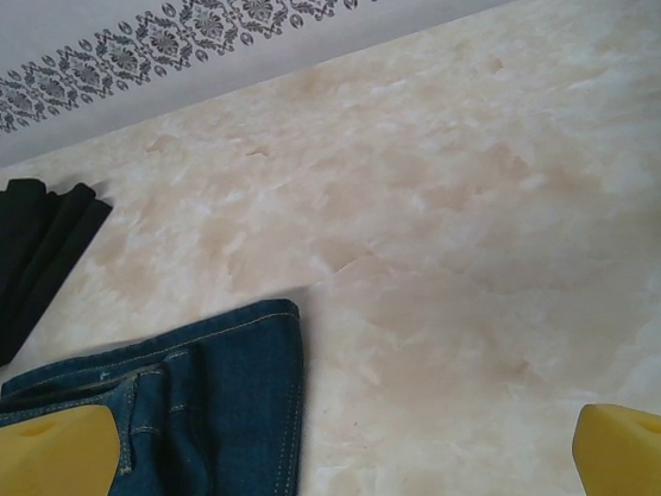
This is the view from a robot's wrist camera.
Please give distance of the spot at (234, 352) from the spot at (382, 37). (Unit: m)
Approx. 0.345m.
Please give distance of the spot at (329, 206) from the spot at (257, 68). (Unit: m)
Approx. 0.238m.
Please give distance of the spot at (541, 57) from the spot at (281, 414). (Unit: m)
Approx. 0.334m.
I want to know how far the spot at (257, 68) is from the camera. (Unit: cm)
Approx. 52.6cm.
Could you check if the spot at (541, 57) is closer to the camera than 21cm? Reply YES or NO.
NO.
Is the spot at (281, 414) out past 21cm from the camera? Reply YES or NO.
YES.
